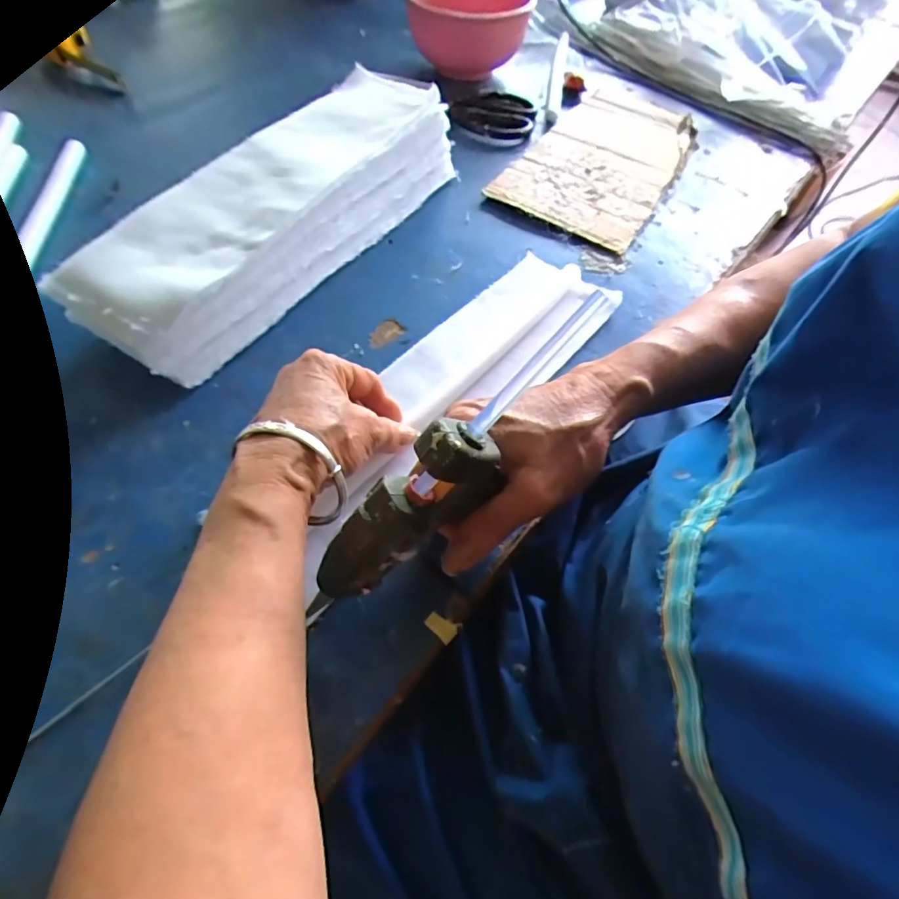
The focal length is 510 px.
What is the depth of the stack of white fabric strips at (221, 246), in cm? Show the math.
Opposite edges: (99, 338), (437, 88)
Physical size ≈ 33.9 cm
Size in the image = √((437 - 99)² + (338 - 88)²) = 420 px
Depth = focal length · physical size / size in the image = 510 · 33.9 / 420 = 41.2 cm
